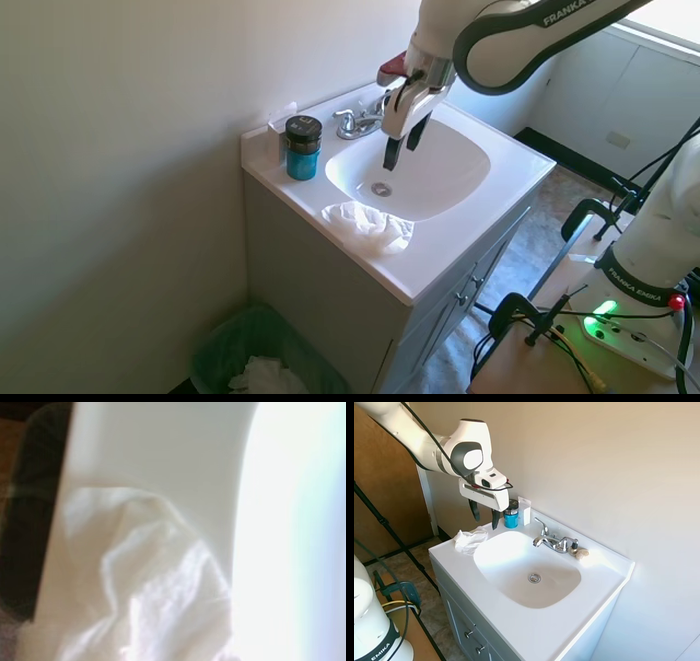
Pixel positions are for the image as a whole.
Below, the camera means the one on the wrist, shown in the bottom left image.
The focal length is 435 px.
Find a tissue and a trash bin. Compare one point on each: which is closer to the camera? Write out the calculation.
Tissue: at (140, 588), depth ≈ 25.2 cm
Trash bin: at (27, 509), depth ≈ 75.6 cm
Compare the depths: 25.2 < 75.6
Answer: tissue
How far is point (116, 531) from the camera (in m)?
0.261
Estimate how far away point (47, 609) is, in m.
0.258
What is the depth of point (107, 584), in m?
0.252
